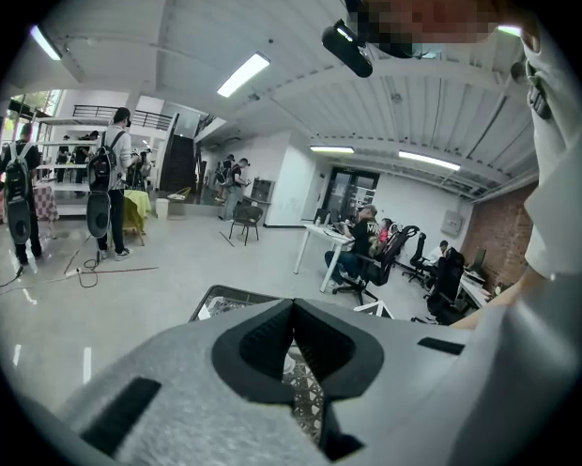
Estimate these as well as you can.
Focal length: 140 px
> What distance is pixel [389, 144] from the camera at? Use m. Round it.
2.4 meters
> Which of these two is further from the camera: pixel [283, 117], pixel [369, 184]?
pixel [369, 184]
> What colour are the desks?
The desks are white.
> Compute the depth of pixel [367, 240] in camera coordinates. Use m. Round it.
1.6 meters
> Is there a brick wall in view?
Yes, there is a brick wall on the right.
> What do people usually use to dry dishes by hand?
A dish towel
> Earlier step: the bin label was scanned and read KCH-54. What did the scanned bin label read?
KCH-54
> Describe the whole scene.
A wide-angle view shows a large, bright indoor workspace with a pale floor and long ceiling lights. Some people stand on the left wearing backpack-like gear, while others sit at white desks on the right. A grey gripper with dark jaws fills the bottom of the view.
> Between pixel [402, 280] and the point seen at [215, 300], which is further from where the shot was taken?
pixel [402, 280]
